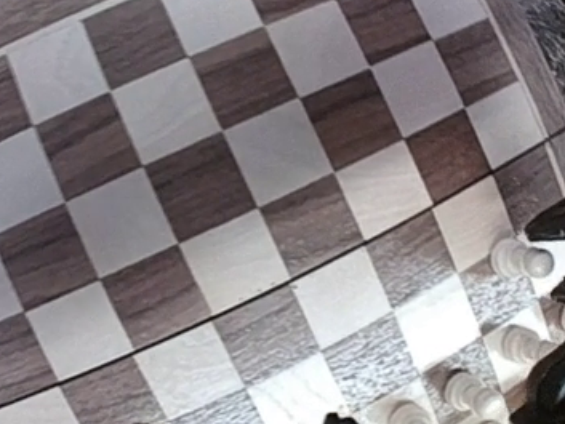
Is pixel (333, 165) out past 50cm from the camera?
nope
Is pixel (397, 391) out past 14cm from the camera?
yep
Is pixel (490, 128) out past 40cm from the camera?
nope
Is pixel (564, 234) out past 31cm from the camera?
nope
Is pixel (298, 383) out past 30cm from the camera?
nope
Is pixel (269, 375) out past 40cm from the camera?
nope
